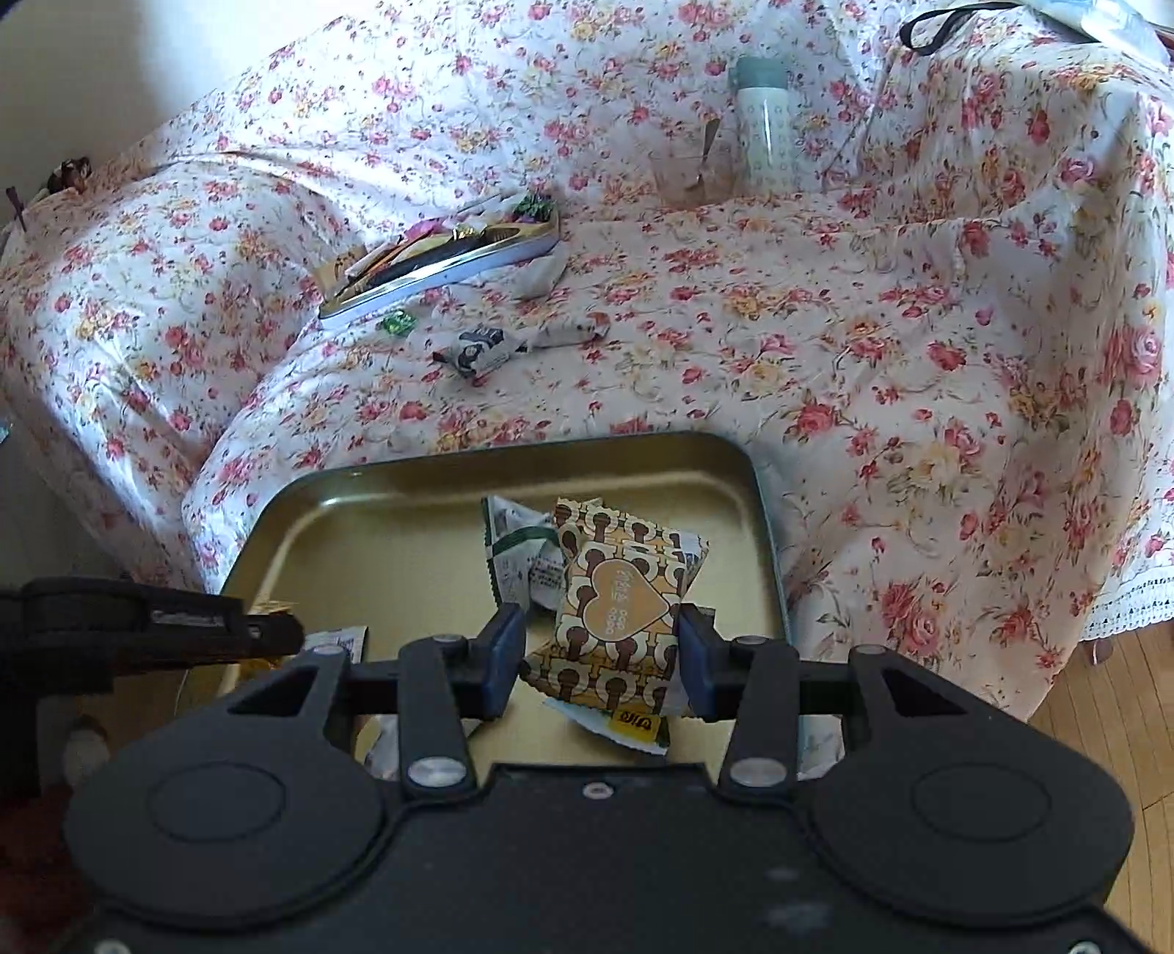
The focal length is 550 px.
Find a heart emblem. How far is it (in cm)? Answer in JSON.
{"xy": [625, 604], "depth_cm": 13.8}
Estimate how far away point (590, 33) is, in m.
0.458
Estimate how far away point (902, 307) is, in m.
0.335
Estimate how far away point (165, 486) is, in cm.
43.3
